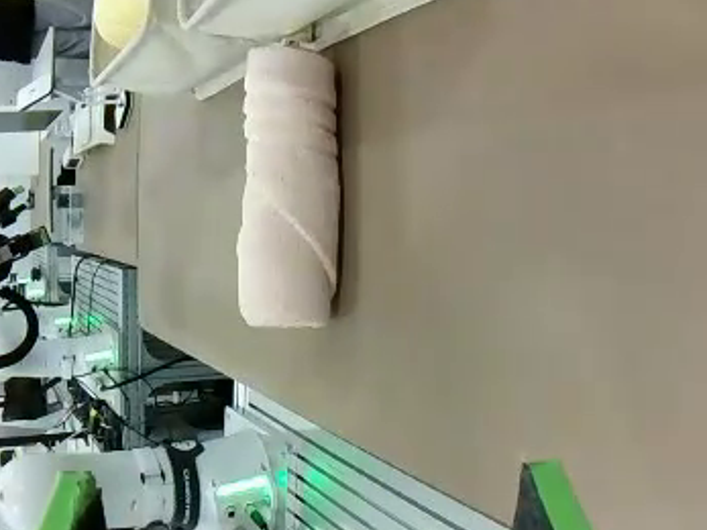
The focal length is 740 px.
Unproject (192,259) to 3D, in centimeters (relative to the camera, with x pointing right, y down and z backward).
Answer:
(-20.1, -0.7, -91.3)

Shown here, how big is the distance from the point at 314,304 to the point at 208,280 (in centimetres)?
33.8

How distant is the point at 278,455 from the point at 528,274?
69.8cm

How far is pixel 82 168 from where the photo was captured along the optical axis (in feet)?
9.58

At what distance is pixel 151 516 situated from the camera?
94.9 centimetres

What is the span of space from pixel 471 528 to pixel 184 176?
0.57 metres

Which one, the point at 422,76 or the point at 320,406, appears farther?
the point at 320,406

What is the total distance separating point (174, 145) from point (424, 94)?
1.898 ft

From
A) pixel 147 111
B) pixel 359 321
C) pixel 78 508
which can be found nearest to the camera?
pixel 78 508

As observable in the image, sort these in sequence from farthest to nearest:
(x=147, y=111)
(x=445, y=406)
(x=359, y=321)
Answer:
(x=147, y=111)
(x=359, y=321)
(x=445, y=406)

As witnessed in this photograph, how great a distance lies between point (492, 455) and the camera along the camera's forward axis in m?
0.42

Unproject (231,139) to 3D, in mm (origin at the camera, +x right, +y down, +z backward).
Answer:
(-133, -137, -795)

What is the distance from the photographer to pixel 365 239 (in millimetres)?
543

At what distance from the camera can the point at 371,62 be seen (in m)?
0.54

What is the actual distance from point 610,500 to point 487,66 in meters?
0.25

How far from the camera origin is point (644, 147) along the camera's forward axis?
1.071ft

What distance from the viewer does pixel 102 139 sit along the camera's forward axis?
2354 millimetres

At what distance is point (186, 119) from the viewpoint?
94.3cm

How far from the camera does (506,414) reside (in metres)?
0.41

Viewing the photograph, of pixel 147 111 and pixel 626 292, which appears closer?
pixel 626 292

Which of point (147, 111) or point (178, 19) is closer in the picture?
point (178, 19)

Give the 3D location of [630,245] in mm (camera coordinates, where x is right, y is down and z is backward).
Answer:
(131, -10, -334)

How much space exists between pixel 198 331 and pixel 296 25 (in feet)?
1.57
